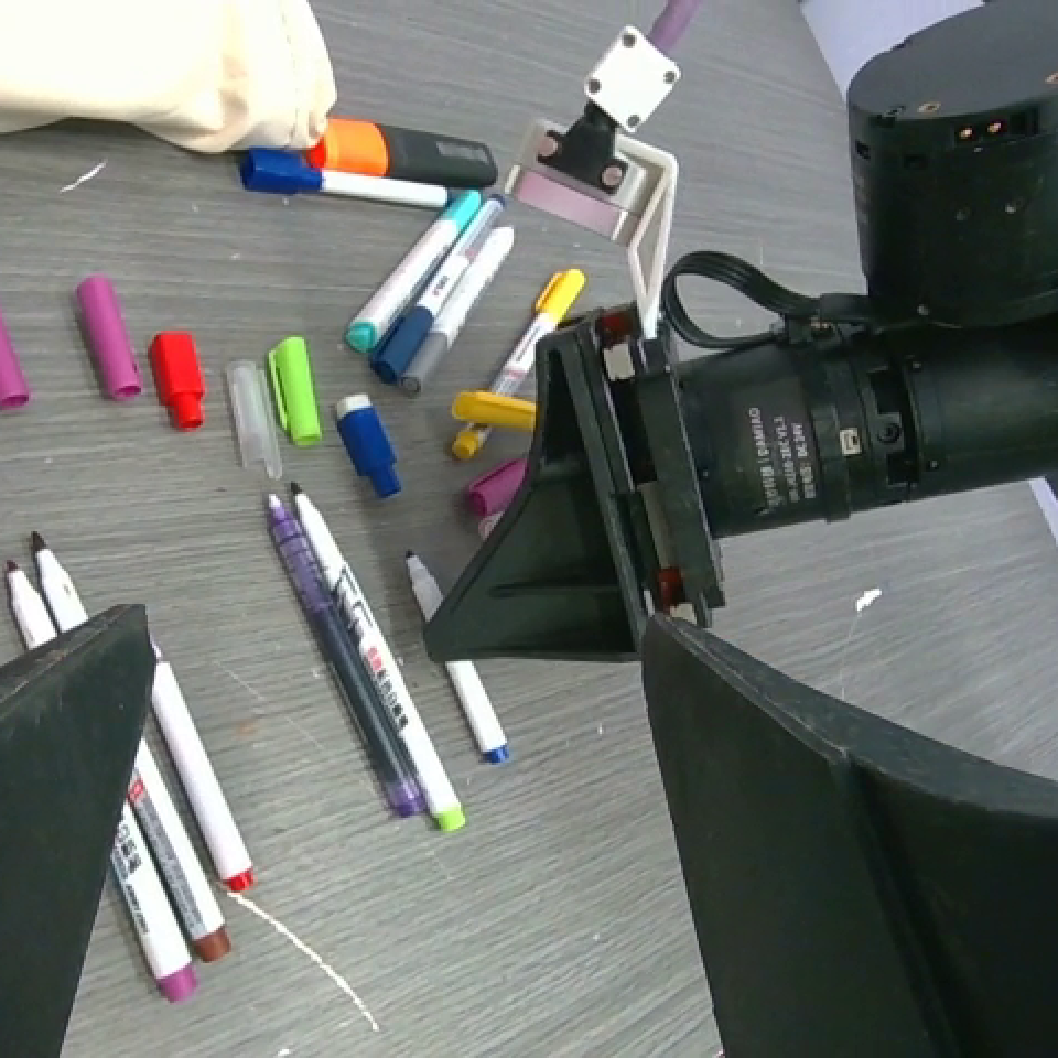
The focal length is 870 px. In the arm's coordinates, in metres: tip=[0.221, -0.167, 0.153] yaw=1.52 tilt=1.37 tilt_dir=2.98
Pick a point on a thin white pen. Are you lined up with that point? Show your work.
Thin white pen: at (444, 805)
Where the gripper would land if it went straight down: (167, 764)
Offset right in the picture: about 0.094 m
Offset up in the picture: about -0.004 m
Picture right, in the arm's axes = (cos(yaw), sin(yaw)) = (cos(1.52), sin(1.52)) = (0.051, 0.999)
Picture up, in the arm's axes = (-sin(yaw), cos(yaw)) = (-0.999, 0.051)
Move = offset right * picture right + offset up * picture up = 0.094 * (0.051, 0.999) + (-0.004) * (-0.999, 0.051) = (0.009, 0.094) m
New position = tip + move = (0.221, -0.167) + (0.009, 0.094) = (0.230, -0.073) m
Length of the move = sqrt(0.009^2 + 0.094^2) = 0.094 m
Lined up (within 0.02 m)? 0.094 >= 0.02, so no
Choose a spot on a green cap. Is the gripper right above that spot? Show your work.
Green cap: at (292, 384)
Where the gripper would land if it went straight down: (167, 764)
Offset right in the picture: about 0.025 m
Offset up in the picture: about 0.141 m
Picture right, in the arm's axes = (cos(yaw), sin(yaw)) = (cos(1.52), sin(1.52)) = (0.051, 0.999)
Picture up, in the arm's axes = (-sin(yaw), cos(yaw)) = (-0.999, 0.051)
Move = offset right * picture right + offset up * picture up = 0.025 * (0.051, 0.999) + 0.141 * (-0.999, 0.051) = (-0.140, 0.032) m
New position = tip + move = (0.221, -0.167) + (-0.140, 0.032) = (0.081, -0.135) m
Length of the move = sqrt((-0.140)^2 + 0.032^2) = 0.144 m
Lined up (within 0.02 m)? 0.144 >= 0.02, so no
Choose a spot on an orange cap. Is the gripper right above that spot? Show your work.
Orange cap: at (351, 144)
Where the gripper would land if it went straight down: (167, 764)
Offset right in the picture: about 0.038 m
Offset up in the picture: about 0.267 m
Picture right, in the arm's axes = (cos(yaw), sin(yaw)) = (cos(1.52), sin(1.52)) = (0.051, 0.999)
Picture up, in the arm's axes = (-sin(yaw), cos(yaw)) = (-0.999, 0.051)
Move = offset right * picture right + offset up * picture up = 0.038 * (0.051, 0.999) + 0.267 * (-0.999, 0.051) = (-0.265, 0.052) m
New position = tip + move = (0.221, -0.167) + (-0.265, 0.052) = (-0.044, -0.115) m
Length of the move = sqrt((-0.265)^2 + 0.052^2) = 0.270 m
Lined up (within 0.02 m)? 0.270 >= 0.02, so no
